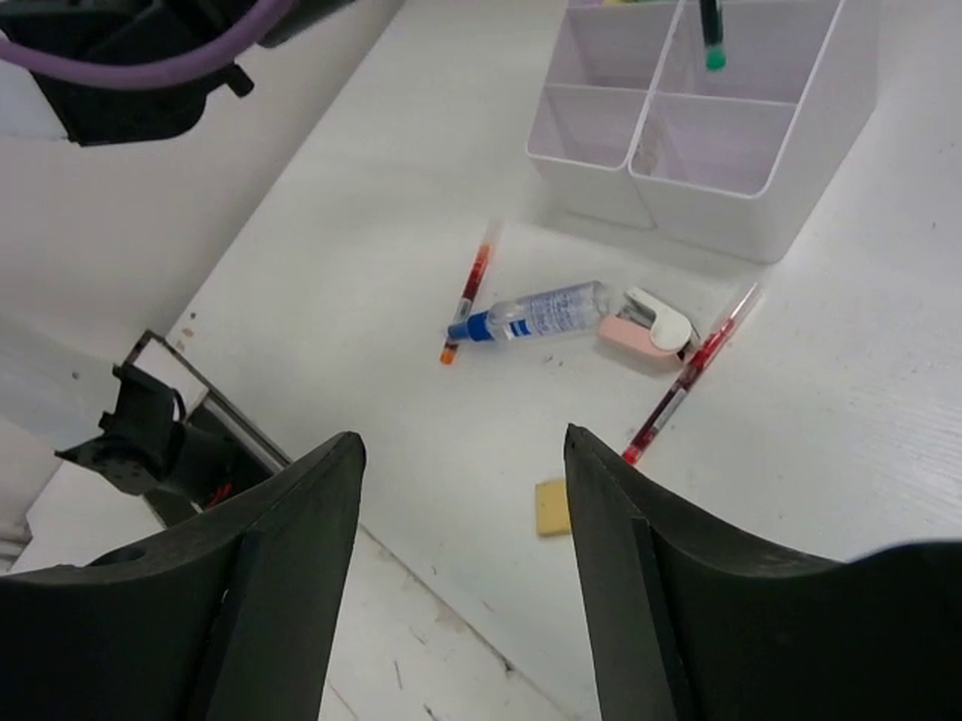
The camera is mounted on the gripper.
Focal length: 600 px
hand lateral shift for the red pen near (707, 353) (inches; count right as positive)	5.8
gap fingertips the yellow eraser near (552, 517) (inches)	9.6
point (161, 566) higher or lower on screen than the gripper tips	lower
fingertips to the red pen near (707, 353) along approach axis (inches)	6.4
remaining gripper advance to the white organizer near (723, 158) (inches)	10.6
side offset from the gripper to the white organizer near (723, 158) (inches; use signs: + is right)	6.4
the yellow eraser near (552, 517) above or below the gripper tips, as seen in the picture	below
